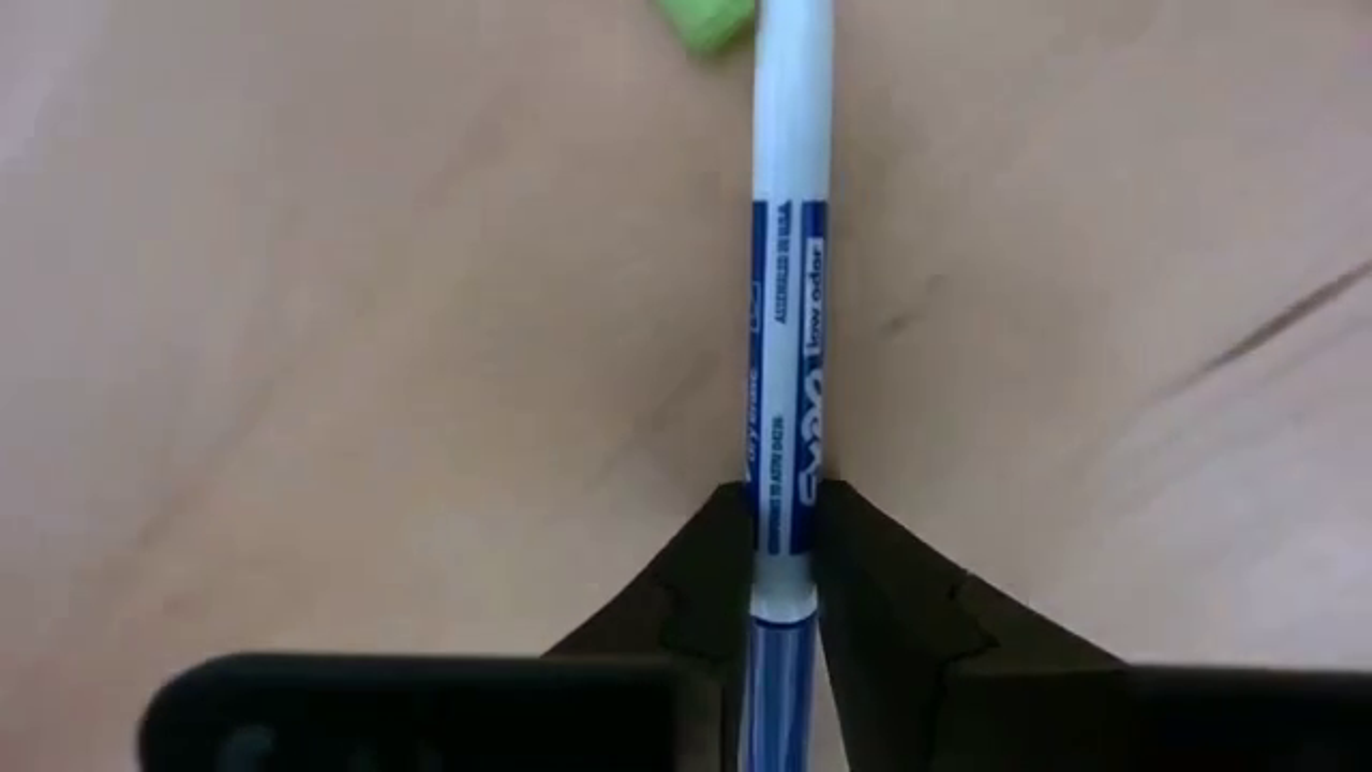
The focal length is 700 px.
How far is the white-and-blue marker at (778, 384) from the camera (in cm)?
9.6
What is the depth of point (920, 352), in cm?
10.3
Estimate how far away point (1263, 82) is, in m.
0.085
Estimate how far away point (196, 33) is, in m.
0.101
